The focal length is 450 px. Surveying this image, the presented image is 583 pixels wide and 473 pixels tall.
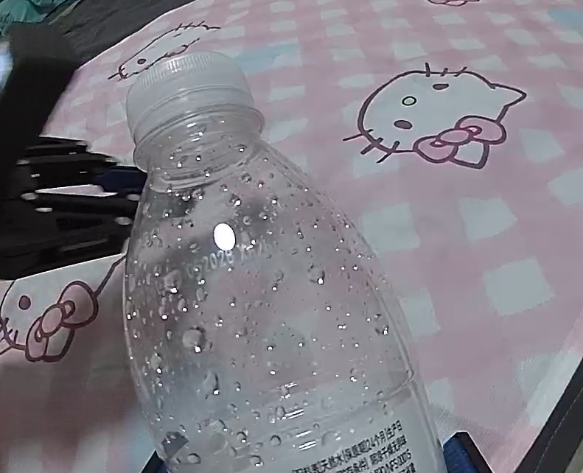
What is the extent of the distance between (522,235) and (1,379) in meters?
0.40

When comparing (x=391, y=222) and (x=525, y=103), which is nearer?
(x=391, y=222)

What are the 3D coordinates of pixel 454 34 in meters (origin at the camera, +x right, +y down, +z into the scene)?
(0.183, -0.247, 0.474)

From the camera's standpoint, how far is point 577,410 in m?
0.17

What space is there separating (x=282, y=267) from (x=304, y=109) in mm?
348

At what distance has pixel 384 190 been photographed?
0.32m

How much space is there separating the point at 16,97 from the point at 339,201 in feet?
0.73

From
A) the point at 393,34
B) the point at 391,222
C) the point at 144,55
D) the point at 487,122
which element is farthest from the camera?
the point at 144,55

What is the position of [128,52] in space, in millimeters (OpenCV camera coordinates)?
(-252, -298, 642)

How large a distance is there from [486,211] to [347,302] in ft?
0.75

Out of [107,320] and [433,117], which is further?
[433,117]

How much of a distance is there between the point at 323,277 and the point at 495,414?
0.482ft

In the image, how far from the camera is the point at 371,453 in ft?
0.25

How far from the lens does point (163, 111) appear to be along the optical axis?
0.349 ft

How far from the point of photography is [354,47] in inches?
19.13

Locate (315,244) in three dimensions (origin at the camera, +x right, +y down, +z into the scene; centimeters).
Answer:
(0.5, 0.2, 9.4)

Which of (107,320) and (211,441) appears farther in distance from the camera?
(107,320)

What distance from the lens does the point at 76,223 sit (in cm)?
20.9

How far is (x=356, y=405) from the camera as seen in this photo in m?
0.08

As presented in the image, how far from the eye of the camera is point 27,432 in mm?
265

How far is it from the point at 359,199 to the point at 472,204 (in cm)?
7.8

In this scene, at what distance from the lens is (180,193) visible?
10.1 centimetres

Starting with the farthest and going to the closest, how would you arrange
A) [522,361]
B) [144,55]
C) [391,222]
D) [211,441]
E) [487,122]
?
[144,55]
[487,122]
[391,222]
[522,361]
[211,441]
